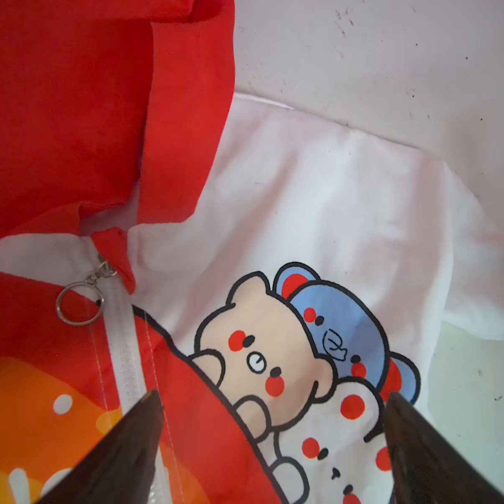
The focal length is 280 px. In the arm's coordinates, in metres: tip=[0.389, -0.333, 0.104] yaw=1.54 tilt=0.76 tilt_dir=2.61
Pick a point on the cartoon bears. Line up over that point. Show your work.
Cartoon bears: at (256, 349)
Where the gripper would land: (211, 363)
Gap right in the image ~ 0.029 m
Gap up in the image ~ 0.005 m
Image right, in the arm's axes = (cos(yaw), sin(yaw)) = (cos(1.54), sin(1.54)) = (0.031, 1.000)
Image up, in the arm's axes = (-sin(yaw), cos(yaw)) = (-1.000, 0.031)
Move = gap right * image right + gap up * image up = 0.029 * (0.031, 1.000) + 0.005 * (-1.000, 0.031) = (-0.004, 0.029) m
Target = tip + move = (0.389, -0.333) + (-0.004, 0.029) = (0.385, -0.304) m
Length of the move = sqrt((-0.004)**2 + 0.029**2) = 0.029 m
Lined up before the move (within 0.02 m)? 0.029 >= 0.02, so no
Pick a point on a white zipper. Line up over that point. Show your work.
White zipper: at (121, 349)
Where the gripper would land: (211, 363)
Gap right in the image ~ -0.048 m
Gap up in the image ~ 0.010 m
Image right, in the arm's axes = (cos(yaw), sin(yaw)) = (cos(1.54), sin(1.54)) = (0.031, 1.000)
Image up, in the arm's axes = (-sin(yaw), cos(yaw)) = (-1.000, 0.031)
Move = gap right * image right + gap up * image up = -0.048 * (0.031, 1.000) + 0.010 * (-1.000, 0.031) = (-0.011, -0.048) m
Target = tip + move = (0.389, -0.333) + (-0.011, -0.048) = (0.378, -0.381) m
Length of the move = sqrt((-0.011)**2 + (-0.048)**2) = 0.049 m
Lined up before the move (within 0.02 m)? 0.049 >= 0.02, so no
